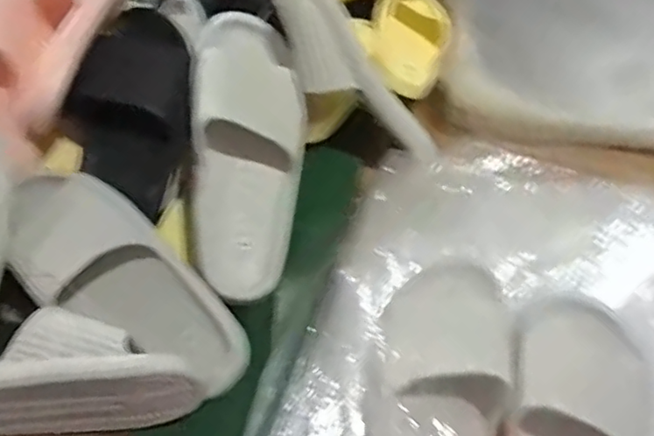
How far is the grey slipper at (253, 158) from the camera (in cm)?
58.6
